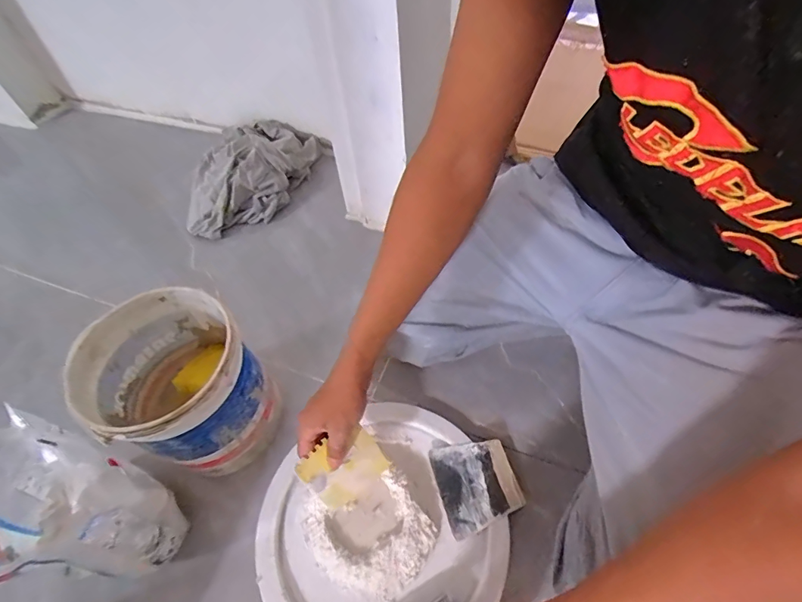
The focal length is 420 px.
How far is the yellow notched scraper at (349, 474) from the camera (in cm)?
49.2
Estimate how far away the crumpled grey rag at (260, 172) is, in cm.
90.2
